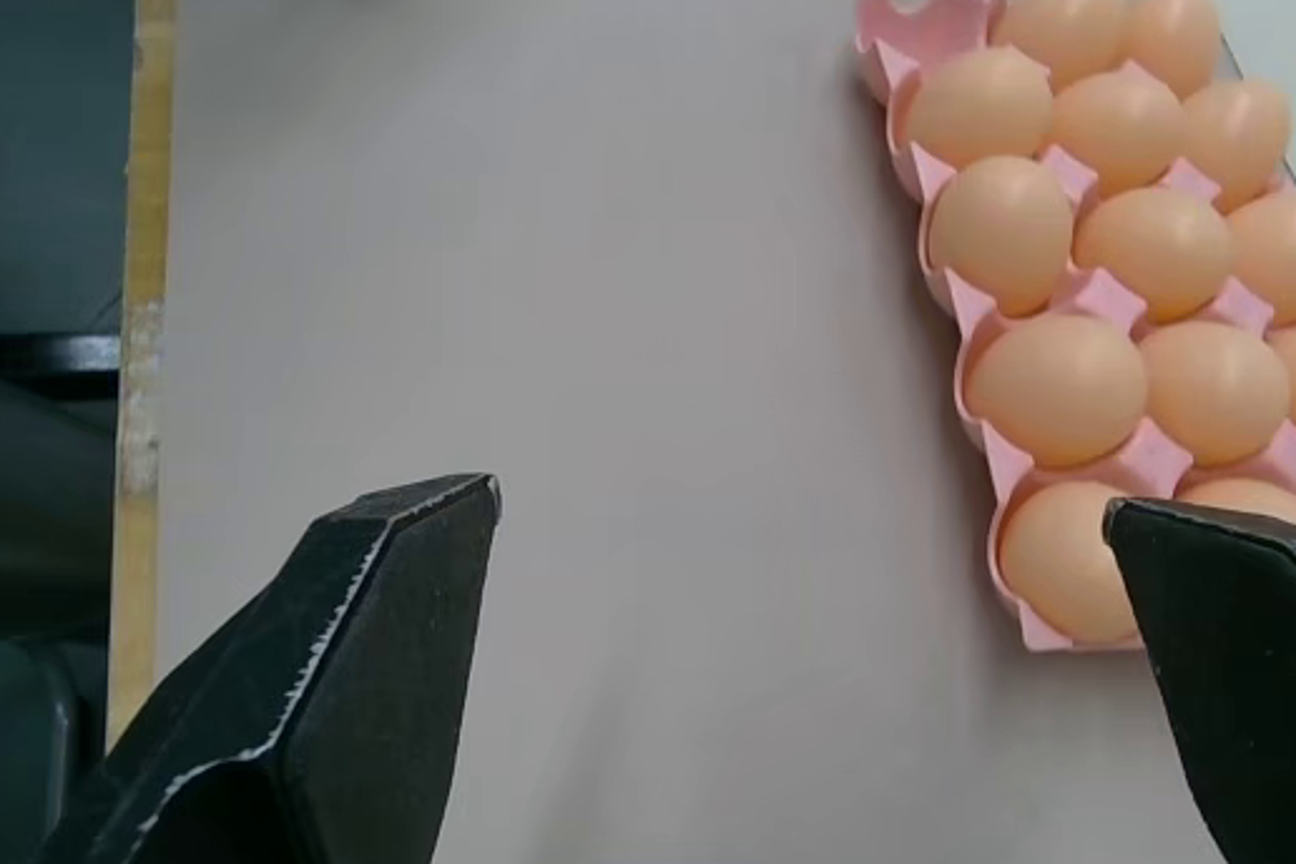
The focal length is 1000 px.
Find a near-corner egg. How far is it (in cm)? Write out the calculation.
Position in the image: (1005, 217)
Endpoints: (945, 188), (1063, 265)
Apparent span = √((1063 - 945)² + (265 - 188)²) = 141 px
Real span ≈ 3.8 cm
Distance = focal length · real span / apparent span = 1000 · 3.8 / 141 = 27.0 cm
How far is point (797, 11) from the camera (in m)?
0.349
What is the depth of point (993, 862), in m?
0.227
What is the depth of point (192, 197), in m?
0.257
